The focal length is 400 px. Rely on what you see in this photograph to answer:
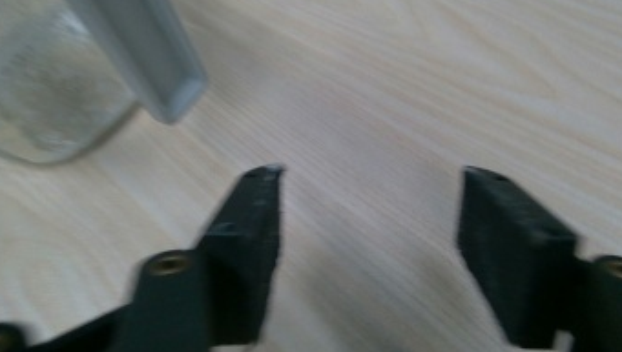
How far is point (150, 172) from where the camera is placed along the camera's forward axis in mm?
143

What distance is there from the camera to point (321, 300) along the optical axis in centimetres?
11.6

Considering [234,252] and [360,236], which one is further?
[360,236]

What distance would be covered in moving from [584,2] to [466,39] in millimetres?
62

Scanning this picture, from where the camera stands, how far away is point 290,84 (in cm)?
15.9

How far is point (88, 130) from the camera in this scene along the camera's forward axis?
15.4 centimetres

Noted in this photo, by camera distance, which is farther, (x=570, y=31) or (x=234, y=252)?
(x=570, y=31)

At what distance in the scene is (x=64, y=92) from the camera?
167 millimetres

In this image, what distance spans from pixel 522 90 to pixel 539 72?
13 millimetres

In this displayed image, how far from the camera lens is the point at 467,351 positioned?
10.5 centimetres

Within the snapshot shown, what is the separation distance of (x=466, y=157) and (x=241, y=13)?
0.400ft

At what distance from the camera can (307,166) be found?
13.9cm

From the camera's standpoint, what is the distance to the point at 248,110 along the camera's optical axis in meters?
0.154

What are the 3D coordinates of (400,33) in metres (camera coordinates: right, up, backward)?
(0.039, 0.062, -0.169)

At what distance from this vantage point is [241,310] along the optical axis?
0.070 m

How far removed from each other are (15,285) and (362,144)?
0.388 ft

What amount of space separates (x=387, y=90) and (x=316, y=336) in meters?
0.093

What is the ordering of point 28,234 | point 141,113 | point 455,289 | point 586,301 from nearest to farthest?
1. point 586,301
2. point 455,289
3. point 28,234
4. point 141,113

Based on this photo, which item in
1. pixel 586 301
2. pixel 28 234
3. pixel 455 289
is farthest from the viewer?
pixel 28 234

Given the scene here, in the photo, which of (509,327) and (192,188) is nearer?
(509,327)

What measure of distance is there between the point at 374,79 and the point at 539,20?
0.081 meters

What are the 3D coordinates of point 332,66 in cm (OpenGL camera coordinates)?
(0.9, 4.5, -16.3)

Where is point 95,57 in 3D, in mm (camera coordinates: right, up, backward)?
(-94, 52, -177)
